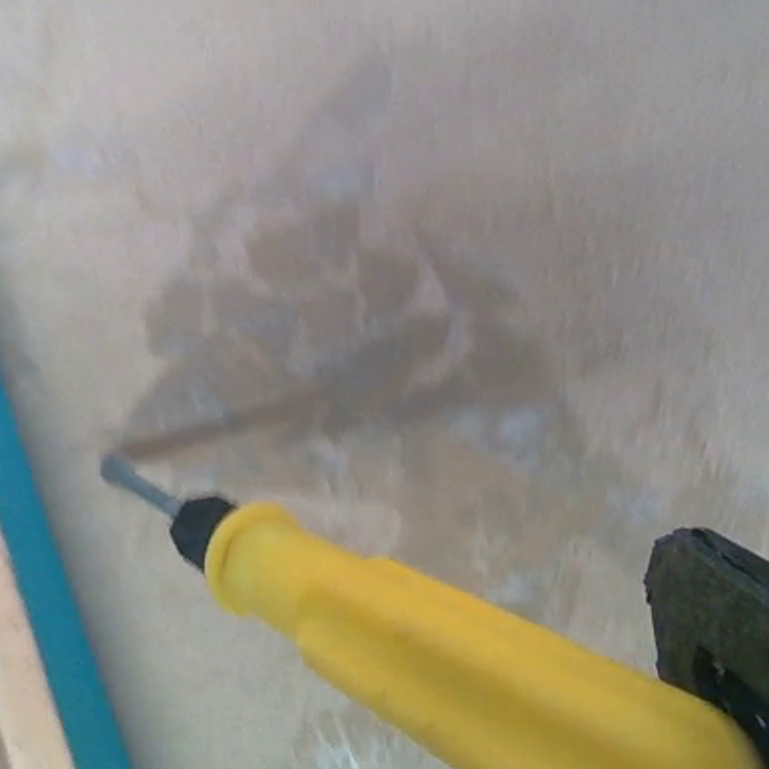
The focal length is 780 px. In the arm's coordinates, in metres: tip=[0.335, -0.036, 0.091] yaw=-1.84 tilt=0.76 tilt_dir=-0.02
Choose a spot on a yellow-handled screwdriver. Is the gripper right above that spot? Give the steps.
Yellow-handled screwdriver: pixel (499, 694)
Where the gripper would land: (293, 572)
Error right in the picture ≈ 0.024 m
Error up in the picture ≈ -0.011 m
Picture right, in the arm's axes = (cos(yaw), sin(yaw)) = (cos(-1.84), sin(-1.84)) = (-0.266, -0.964)
Picture up, in the arm's axes = (-sin(yaw), cos(yaw)) = (0.964, -0.266)
Move = error right * picture right + error up * picture up = 0.024 * (-0.266, -0.964) + (-0.011) * (0.964, -0.266) = (-0.017, -0.020) m
Goal = tip + move = (0.335, -0.036) + (-0.017, -0.020) = (0.318, -0.056) m
Length of the move = sqrt((-0.017)^2 + (-0.020)^2) = 0.026 m
Lined up (within 0.02 m)? 0.026 >= 0.02, so no
